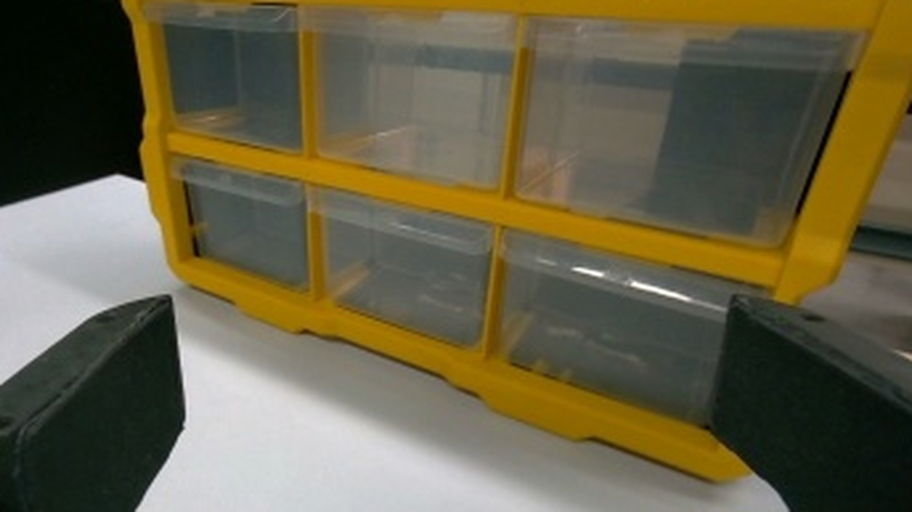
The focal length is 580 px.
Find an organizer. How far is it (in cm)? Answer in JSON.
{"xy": [523, 189], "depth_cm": 27.5}
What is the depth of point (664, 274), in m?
0.249
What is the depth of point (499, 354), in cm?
32.1
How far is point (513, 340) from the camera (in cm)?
31.4
